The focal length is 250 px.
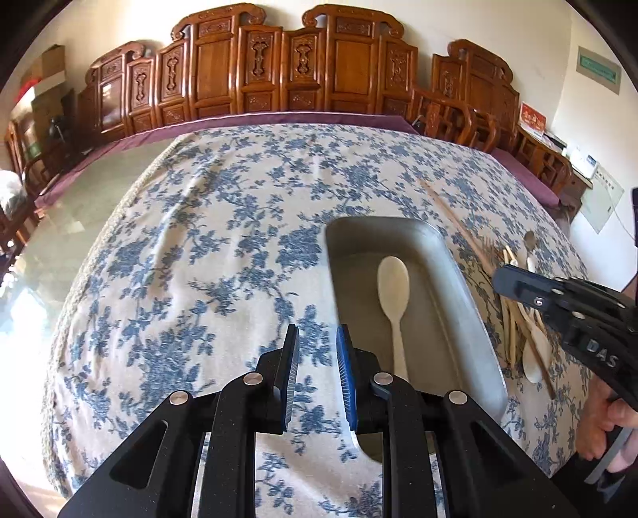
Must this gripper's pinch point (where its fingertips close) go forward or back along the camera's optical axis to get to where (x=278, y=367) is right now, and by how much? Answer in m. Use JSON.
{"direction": "back", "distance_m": 0.047}

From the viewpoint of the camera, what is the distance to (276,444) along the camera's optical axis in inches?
5.85

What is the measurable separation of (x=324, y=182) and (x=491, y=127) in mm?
802

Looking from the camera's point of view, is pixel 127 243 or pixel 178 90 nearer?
pixel 127 243

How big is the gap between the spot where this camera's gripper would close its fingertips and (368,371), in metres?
0.049

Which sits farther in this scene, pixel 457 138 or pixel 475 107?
pixel 475 107

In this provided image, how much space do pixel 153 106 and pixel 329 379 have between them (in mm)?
1535

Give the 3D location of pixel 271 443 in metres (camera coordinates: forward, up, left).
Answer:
(0.149, -0.129, 0.035)

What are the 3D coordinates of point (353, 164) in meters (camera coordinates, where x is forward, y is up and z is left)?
(0.421, 0.198, -0.065)

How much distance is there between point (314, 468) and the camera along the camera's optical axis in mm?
138

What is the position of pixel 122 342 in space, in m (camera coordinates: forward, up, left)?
(0.182, -0.072, 0.199)

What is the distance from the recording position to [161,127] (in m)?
0.972

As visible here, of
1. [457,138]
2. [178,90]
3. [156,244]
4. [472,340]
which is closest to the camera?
[472,340]

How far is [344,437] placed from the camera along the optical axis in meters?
0.156

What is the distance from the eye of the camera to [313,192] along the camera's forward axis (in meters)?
0.347

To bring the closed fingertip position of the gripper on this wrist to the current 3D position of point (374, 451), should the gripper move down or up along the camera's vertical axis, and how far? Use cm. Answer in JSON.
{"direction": "down", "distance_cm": 10.3}

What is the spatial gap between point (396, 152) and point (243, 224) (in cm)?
38.4

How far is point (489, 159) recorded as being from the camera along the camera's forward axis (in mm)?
584

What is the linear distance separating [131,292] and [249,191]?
0.216 metres

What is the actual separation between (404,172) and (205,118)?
1.134 metres

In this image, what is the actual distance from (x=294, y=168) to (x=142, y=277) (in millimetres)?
294

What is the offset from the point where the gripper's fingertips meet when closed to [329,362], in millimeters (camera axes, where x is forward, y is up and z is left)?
(66, -42, -10)

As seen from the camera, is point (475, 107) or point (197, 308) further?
point (475, 107)

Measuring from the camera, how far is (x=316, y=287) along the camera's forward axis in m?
0.244

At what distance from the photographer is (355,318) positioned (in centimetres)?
22.3

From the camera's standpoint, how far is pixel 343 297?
236 millimetres

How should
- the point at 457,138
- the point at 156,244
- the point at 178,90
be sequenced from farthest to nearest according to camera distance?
the point at 178,90 > the point at 457,138 > the point at 156,244
